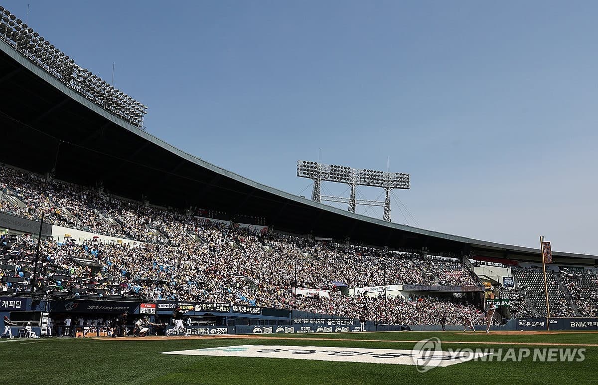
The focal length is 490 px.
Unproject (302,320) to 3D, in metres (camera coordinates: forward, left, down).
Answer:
(40.44, -0.27, 10.48)

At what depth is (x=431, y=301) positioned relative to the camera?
185 feet

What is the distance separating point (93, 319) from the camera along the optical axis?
31188 millimetres

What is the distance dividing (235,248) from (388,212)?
2916 centimetres

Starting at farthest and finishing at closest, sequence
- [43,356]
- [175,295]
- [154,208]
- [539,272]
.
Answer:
1. [539,272]
2. [154,208]
3. [175,295]
4. [43,356]

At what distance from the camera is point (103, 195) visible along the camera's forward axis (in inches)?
1933

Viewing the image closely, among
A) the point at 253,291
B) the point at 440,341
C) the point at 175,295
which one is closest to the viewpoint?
the point at 440,341

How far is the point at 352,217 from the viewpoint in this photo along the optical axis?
6378 cm

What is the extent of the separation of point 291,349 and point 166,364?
467 centimetres

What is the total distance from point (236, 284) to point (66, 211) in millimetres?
15581

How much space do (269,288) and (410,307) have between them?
16.3 metres

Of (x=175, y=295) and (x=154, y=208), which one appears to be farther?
(x=154, y=208)

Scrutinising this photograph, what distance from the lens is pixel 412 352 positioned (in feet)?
38.5

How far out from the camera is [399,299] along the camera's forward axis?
5369 cm

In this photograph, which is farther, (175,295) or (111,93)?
(111,93)

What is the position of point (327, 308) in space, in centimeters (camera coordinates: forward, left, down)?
(4719, -269, 1109)

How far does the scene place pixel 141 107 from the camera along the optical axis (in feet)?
156

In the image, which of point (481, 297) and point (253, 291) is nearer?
point (253, 291)

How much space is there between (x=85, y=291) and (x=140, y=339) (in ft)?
35.8

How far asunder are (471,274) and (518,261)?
12026mm

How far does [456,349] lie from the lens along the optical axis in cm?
1245

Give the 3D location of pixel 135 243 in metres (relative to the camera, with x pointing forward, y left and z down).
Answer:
(43.12, 14.32, 4.42)

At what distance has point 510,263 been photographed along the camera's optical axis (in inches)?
2869
